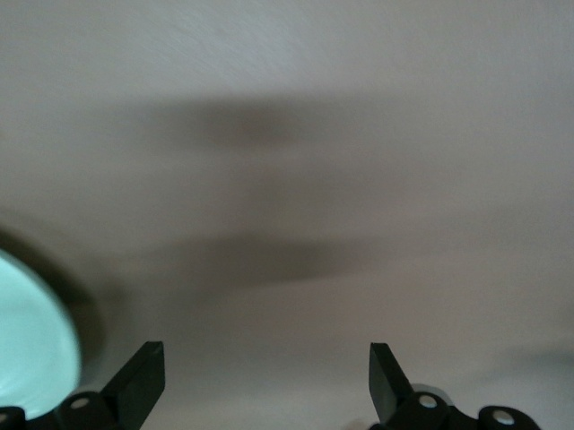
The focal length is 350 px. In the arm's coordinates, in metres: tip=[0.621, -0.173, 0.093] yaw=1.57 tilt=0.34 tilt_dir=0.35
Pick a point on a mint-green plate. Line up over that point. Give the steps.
Mint-green plate: at (27, 346)
Where the gripper would land: (258, 250)
Error right in the image ≈ -0.170 m
Error up in the image ≈ -0.056 m
Image right, in the arm's axes = (cos(yaw), sin(yaw)) = (cos(1.57), sin(1.57)) = (0.001, 1.000)
Image up, in the arm's axes = (-sin(yaw), cos(yaw)) = (-1.000, 0.001)
Move = error right * image right + error up * image up = -0.170 * (0.001, 1.000) + (-0.056) * (-1.000, 0.001) = (0.056, -0.170) m
Goal = tip + move = (0.621, -0.173) + (0.056, -0.170) = (0.677, -0.343) m
Distance to move = sqrt(0.056^2 + (-0.170)^2) = 0.179 m
Lined up to begin with (within 0.02 m)? 0.179 >= 0.02, so no
